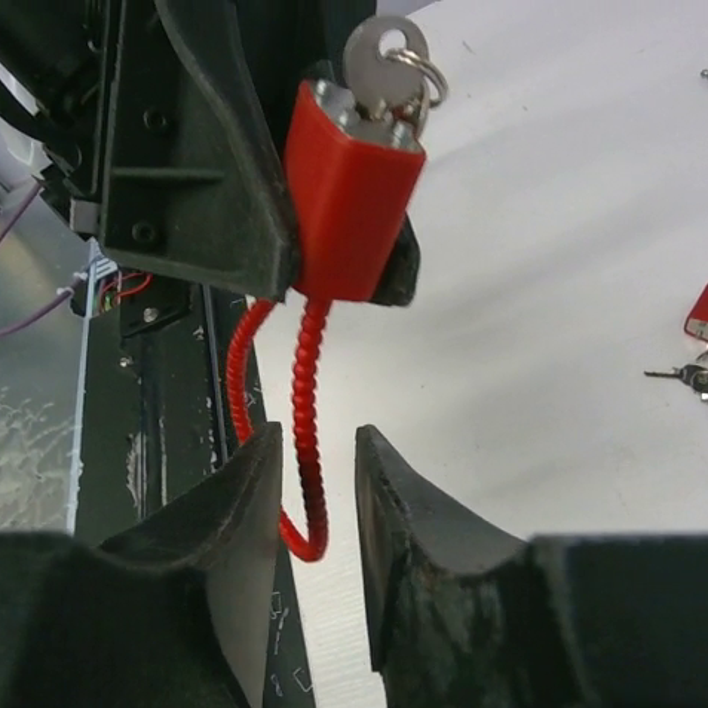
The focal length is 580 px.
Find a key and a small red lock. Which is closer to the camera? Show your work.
Key: pixel (707, 382), depth ≈ 32.3 cm
Small red lock: pixel (354, 166), depth ≈ 9.4 cm
Compare the depths: 9.4 < 32.3
Closer: small red lock
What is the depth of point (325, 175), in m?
0.097
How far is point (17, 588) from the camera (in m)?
0.033
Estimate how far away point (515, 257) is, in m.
0.425
